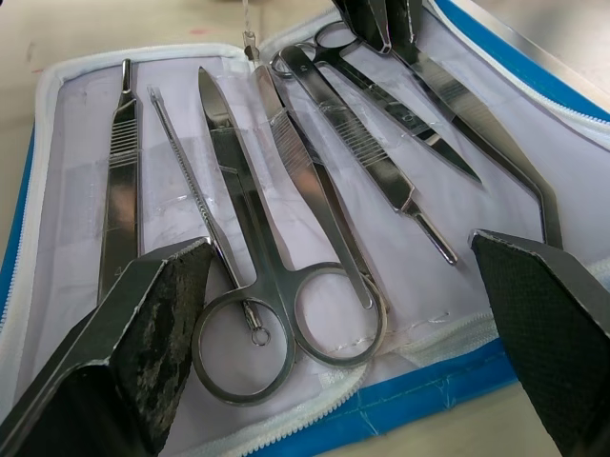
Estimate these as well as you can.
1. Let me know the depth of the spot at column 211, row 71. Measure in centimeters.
about 15.3 centimeters
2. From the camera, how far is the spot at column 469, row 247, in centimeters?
about 9.8 centimeters
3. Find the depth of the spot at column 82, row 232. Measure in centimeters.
about 10.5 centimeters
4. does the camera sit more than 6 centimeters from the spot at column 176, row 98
yes
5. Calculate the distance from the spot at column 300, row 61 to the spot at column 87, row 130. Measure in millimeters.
about 86 millimeters
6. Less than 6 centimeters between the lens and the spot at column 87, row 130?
no
